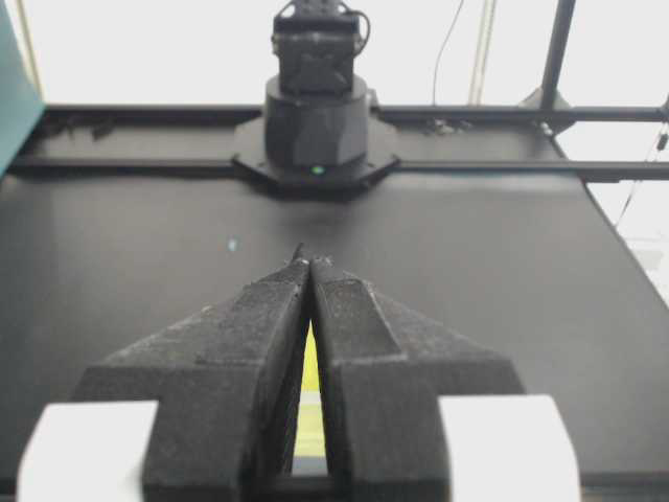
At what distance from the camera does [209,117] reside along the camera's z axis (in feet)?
2.62

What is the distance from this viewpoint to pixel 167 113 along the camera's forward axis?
0.80 m

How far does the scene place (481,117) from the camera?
0.81 metres
